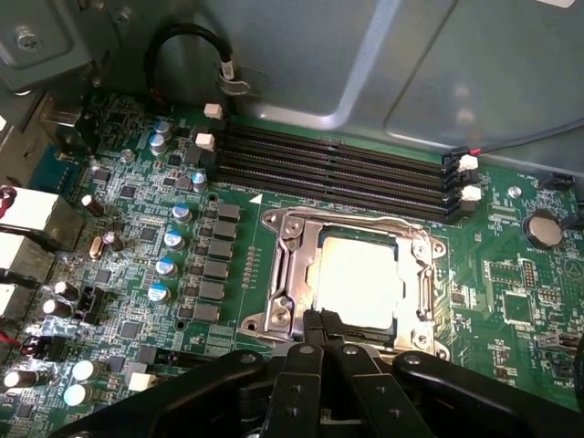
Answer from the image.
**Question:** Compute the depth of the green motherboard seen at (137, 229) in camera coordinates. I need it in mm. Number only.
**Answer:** 178

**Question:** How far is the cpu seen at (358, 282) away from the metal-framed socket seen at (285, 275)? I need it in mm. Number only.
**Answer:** 36

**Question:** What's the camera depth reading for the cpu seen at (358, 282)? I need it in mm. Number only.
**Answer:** 176

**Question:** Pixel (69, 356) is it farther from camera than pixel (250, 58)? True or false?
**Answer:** false

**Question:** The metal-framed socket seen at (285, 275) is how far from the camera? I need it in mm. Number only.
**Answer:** 175

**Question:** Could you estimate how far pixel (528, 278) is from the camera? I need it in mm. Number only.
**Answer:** 199

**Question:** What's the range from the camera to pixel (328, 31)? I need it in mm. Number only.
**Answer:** 162

